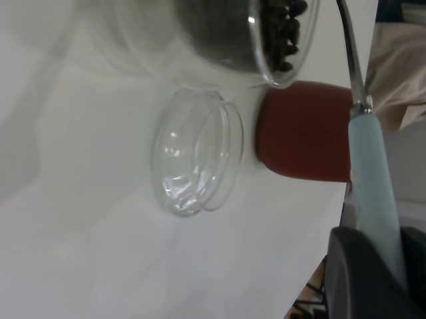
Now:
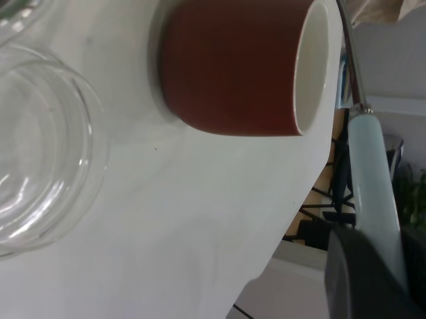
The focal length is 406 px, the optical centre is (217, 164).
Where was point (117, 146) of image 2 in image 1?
[232, 164]
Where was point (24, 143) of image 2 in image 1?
[201, 144]
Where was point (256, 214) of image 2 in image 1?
[287, 258]
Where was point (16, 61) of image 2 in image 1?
[210, 96]
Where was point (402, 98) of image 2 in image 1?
[399, 199]
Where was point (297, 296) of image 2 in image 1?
out of view
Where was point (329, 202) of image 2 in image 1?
[319, 300]
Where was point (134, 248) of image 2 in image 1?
[223, 243]
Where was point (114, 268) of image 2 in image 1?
[212, 252]
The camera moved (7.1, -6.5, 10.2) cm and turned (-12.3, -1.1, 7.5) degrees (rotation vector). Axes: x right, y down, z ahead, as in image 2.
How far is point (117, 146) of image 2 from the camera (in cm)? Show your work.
In image 1: (232, 164)
Lens distortion: small
Corrected for the turn = (232, 164) rotated by (12.3, 1.1, -7.5) degrees = (234, 73)
Parallax in x = 234 - 117 = 117 px
Pixels from centre = 234 - 217 = 17 px
Depth = (focal length · move right - pixels from centre · move ahead) / parallax = (406 · 7.1 - 17 · 10.2) / 117 = (2882.6 - 173.4) / 117 = 2709.2 / 117 = 23.2 cm
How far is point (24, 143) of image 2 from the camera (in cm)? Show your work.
In image 1: (201, 144)
Lens distortion: small
Corrected for the turn = (201, 144) rotated by (12.3, 1.1, -7.5) degrees = (200, 56)
Parallax in x = 200 - 24 = 176 px
Pixels from centre = 200 - 217 = -17 px
Depth = (focal length · move right - pixels from centre · move ahead) / parallax = (406 · 7.1 - (-17) · 10.2) / 176 = (2882.6 - (-173.4)) / 176 = 3056 / 176 = 17.4 cm
